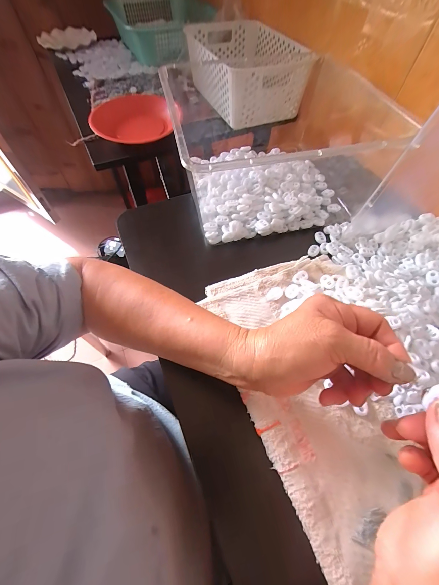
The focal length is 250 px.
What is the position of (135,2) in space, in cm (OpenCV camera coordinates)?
(-26.7, -91.9, 78.5)

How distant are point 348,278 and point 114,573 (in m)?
0.35

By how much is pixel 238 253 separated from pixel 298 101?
43.8 cm

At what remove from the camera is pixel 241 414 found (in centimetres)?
43.0

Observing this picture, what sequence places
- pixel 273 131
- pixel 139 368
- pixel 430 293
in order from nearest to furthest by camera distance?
pixel 430 293, pixel 139 368, pixel 273 131

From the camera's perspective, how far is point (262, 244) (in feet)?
1.31

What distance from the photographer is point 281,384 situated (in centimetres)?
19.6

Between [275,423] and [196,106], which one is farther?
[196,106]

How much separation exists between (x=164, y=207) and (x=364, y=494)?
0.45 meters

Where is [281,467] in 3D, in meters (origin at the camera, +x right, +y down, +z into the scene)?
(0.058, 0.162, 0.230)

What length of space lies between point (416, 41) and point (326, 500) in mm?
615

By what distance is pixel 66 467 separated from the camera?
17.7 cm

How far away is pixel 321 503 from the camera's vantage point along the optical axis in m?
0.22

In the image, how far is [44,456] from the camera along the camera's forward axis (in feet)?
0.56

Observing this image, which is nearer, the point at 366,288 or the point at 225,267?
the point at 366,288

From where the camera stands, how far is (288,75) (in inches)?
19.84

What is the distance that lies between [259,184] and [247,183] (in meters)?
0.02

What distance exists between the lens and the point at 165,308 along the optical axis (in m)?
0.24

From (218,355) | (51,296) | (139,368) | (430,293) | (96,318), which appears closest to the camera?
(218,355)

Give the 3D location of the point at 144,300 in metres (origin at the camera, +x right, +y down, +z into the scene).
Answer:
(-0.075, 0.008, 0.250)

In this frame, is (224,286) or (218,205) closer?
(224,286)

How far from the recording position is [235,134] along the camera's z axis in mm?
572

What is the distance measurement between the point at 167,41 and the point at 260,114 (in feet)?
1.29
